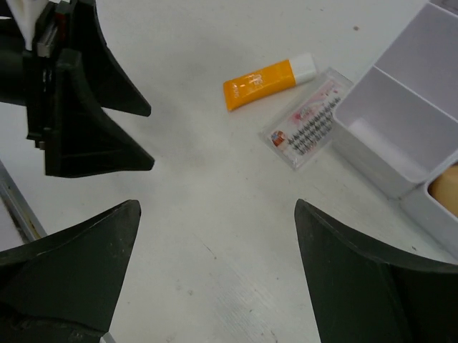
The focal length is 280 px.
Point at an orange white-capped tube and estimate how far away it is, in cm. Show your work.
Location: (287, 74)
Edges: (225, 97), (315, 65)
Size in the image = sqrt((315 - 225)**2 + (97 - 65)**2) = 96 px
Physical size ~ 11.5 cm
Distance = focal length * physical size / size in the image = 280 * 11.5 / 96 = 33.5 cm
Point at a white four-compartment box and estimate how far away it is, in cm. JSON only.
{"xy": [396, 124], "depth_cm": 26.6}
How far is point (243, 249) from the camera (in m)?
0.314
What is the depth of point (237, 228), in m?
0.322
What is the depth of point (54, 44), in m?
0.188
